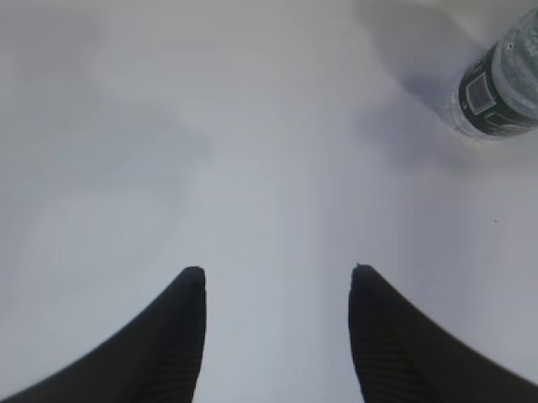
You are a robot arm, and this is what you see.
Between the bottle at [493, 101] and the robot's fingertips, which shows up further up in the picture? In the picture, the bottle at [493, 101] appears further up.
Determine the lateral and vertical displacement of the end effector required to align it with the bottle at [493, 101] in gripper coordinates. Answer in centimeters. It's 12.9 centimeters to the right and 3.3 centimeters up.
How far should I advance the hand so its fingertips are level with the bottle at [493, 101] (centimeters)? The bottle at [493, 101] is 14.8 centimeters ahead.
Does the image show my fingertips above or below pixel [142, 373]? The fingertips appear above pixel [142, 373] in the image.
